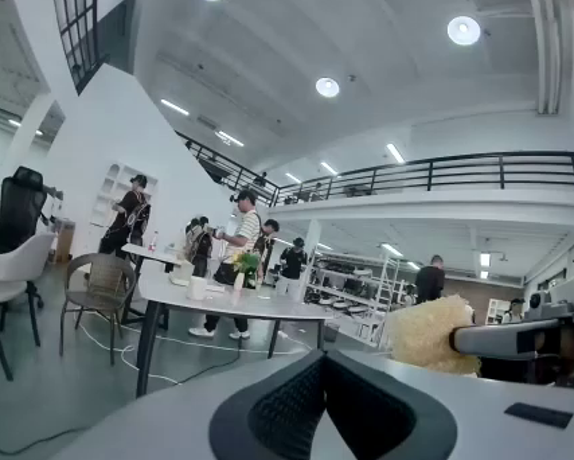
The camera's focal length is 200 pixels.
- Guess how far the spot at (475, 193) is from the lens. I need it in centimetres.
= 232.1
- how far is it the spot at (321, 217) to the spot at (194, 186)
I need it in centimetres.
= 297.0
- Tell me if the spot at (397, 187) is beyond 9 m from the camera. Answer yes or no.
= No.
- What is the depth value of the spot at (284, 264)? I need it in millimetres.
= 3851
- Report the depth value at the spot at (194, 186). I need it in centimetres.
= 428.1
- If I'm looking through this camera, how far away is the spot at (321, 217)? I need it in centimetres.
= 489.1
